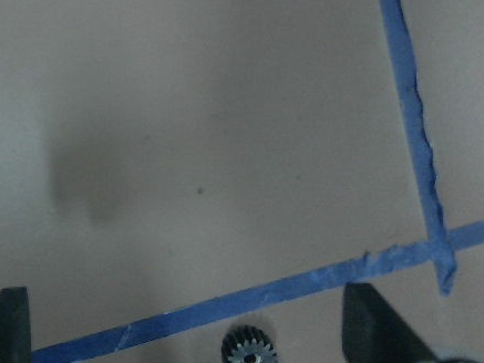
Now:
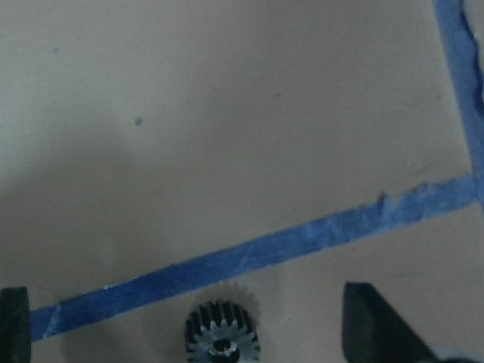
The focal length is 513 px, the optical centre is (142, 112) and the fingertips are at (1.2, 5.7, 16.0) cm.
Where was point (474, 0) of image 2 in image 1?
[431, 121]
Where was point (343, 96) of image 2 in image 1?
[339, 179]
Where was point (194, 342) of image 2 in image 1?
[231, 355]
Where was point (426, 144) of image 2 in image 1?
[395, 216]
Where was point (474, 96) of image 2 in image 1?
[430, 186]
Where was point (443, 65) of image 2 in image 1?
[409, 164]
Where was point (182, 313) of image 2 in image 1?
[220, 335]
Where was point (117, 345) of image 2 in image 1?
[171, 359]
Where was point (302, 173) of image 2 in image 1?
[309, 231]
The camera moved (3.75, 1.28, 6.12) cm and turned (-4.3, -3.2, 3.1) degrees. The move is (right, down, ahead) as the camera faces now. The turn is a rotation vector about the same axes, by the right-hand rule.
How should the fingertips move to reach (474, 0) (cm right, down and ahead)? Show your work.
In image 1: (431, 121)
Lens distortion: small
With the camera's turn undone = (431, 121) rotated by (4.3, 3.2, -3.1) degrees = (470, 65)
Parallax in y = 65 - 0 = 65 px
Pixels from centre = 65 - 112 = -47 px
Depth = (focal length * move down - pixels from centre * move ahead) / parallax = (513 * 1.28 - (-47) * 6.12) / 65 = (656.64 - (-287.64)) / 65 = 944.28 / 65 = 14.5 cm
Right of the camera = (x - centre x) * depth / focal length = (474 - 142) * 14.5 / 513 = 9.4 cm
Down from the camera = (y - centre y) * depth / focal length = (0 - 112) * 14.5 / 513 = -3.2 cm
Offset = (right, down, depth) - fingertips = (9.4, -3.2, 14.5) - (1.2, 5.7, 16.0) = (8.2, -8.9, -1.5) cm
Is that point where the fingertips would close? no
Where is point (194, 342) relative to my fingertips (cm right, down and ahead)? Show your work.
In image 1: (231, 355)
Lens distortion: small
With the camera's turn undone = (231, 355) rotated by (4.3, 3.2, -3.1) degrees = (269, 306)
Parallax in x = 269 - 194 = 75 px
Pixels from centre = 269 - 142 = 127 px
Depth = (focal length * move right - pixels from centre * move ahead) / parallax = (513 * 3.75 - 127 * 6.12) / 75 = (1923.75 - 777.24) / 75 = 1146.51 / 75 = 15.3 cm
Right of the camera = (x - centre x) * depth / focal length = (194 - 142) * 15.3 / 513 = 1.6 cm
Down from the camera = (y - centre y) * depth / focal length = (342 - 112) * 15.3 / 513 = 6.9 cm
Offset = (right, down, depth) - fingertips = (1.6, 6.9, 15.3) - (1.2, 5.7, 16.0) = (0.4, 1.2, -0.7) cm
Is that point where the fingertips would close? yes
